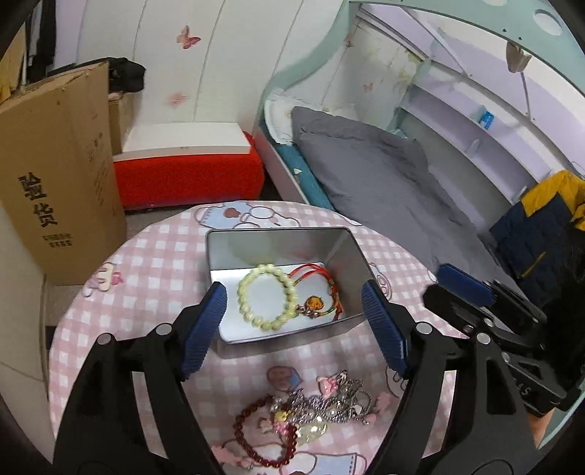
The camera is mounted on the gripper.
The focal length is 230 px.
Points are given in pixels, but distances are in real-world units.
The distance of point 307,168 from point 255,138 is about 50.2 cm.
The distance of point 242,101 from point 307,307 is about 124.1 cm.
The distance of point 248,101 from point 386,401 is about 137.0 cm.
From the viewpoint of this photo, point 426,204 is 97.2 cm away.
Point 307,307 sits 22.1 cm from the camera.
